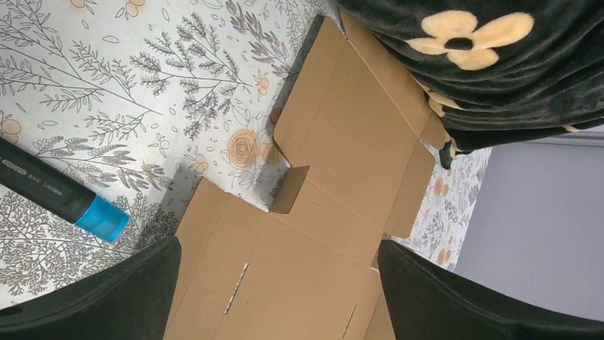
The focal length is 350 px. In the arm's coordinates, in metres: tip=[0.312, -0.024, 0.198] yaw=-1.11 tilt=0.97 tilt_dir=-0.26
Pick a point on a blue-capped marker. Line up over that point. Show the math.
Blue-capped marker: at (6, 163)
Spot straight below the gripper: (121, 187)
Gap right in the image ≈ -0.073 m
Gap up in the image ≈ 0.025 m
Image right, in the arm's axes = (cos(yaw), sin(yaw)) = (cos(-1.11), sin(-1.11)) = (0.445, -0.896)
Image up, in the arm's axes = (-sin(yaw), cos(yaw)) = (0.896, 0.445)
Move = gap right × image right + gap up × image up = -0.073 × (0.445, -0.896) + 0.025 × (0.896, 0.445) = (-0.010, 0.077) m
Target = tip + move = (0.312, -0.024) + (-0.010, 0.077) = (0.302, 0.053) m
Distance to move = √((-0.010)² + 0.077²) = 0.078 m
Lined up already (within 0.02 m)? 0.078 ≥ 0.02, so no
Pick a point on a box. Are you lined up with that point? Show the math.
Box: at (280, 323)
Spot straight below the gripper: (121, 187)
Gap right in the image ≈ 0.179 m
Gap up in the image ≈ -0.198 m
Image right, in the arm's axes = (cos(yaw), sin(yaw)) = (cos(-1.11), sin(-1.11)) = (0.445, -0.896)
Image up, in the arm's axes = (-sin(yaw), cos(yaw)) = (0.896, 0.445)
Move = gap right × image right + gap up × image up = 0.179 × (0.445, -0.896) + (-0.198) × (0.896, 0.445) = (-0.098, -0.248) m
Target = tip + move = (0.312, -0.024) + (-0.098, -0.248) = (0.214, -0.272) m
Distance to move = √((-0.098)² + (-0.248)²) = 0.267 m
Lined up (within 0.02 m)? 0.267 ≥ 0.02, so no
